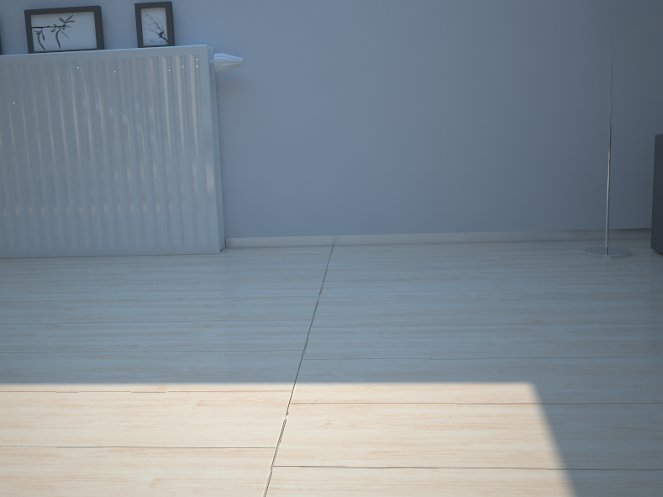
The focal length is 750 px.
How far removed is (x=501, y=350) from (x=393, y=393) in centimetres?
35

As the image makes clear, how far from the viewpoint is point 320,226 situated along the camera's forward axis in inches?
118

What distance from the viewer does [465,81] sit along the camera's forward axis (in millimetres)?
2860

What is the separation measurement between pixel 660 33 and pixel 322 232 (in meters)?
1.46

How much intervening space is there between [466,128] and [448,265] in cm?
63

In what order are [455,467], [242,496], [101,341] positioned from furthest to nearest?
[101,341] → [455,467] → [242,496]

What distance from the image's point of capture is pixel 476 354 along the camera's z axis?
165cm

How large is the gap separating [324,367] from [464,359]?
0.99 ft

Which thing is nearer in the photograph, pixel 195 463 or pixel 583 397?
pixel 195 463

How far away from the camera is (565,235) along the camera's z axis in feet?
9.67

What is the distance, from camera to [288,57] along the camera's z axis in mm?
2877

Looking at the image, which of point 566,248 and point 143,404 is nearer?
point 143,404

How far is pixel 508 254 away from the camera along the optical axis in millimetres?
2719

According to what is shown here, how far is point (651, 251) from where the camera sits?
2696 millimetres

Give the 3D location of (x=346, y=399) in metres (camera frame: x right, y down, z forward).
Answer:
(0.03, 0.28, 1.42)

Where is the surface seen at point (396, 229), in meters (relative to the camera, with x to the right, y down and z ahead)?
(0.26, -0.07, 2.98)

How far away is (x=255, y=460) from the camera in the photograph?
1.18 m

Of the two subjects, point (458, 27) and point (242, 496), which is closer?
point (242, 496)

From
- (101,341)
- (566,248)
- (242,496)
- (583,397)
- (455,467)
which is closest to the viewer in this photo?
(242,496)

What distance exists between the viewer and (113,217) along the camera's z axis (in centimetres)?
290

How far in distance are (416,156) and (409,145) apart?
53 mm

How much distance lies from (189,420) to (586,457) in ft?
2.18

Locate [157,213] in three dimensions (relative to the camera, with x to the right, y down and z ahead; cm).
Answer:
(-68, -14, 289)
